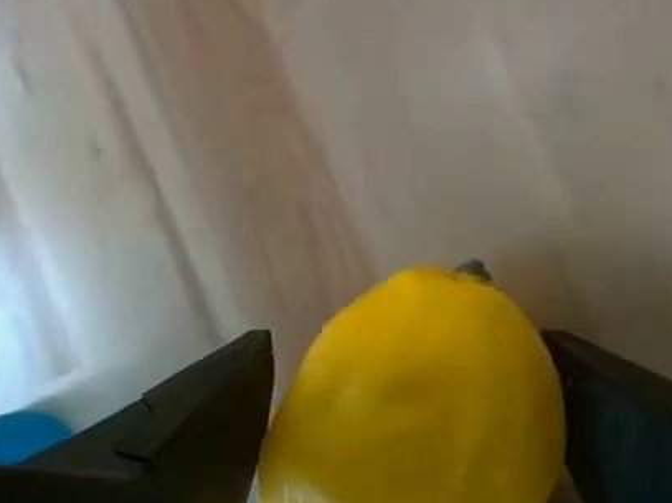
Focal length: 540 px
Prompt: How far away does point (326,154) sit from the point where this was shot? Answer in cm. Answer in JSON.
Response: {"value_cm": 11.5}

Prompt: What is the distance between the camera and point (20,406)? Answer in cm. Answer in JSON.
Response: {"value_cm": 15.3}

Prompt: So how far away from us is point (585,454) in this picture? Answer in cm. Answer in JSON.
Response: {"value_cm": 8.5}

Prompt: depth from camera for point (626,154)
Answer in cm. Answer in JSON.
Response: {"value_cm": 9.5}

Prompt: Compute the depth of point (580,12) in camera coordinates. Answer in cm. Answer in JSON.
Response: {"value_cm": 9.6}

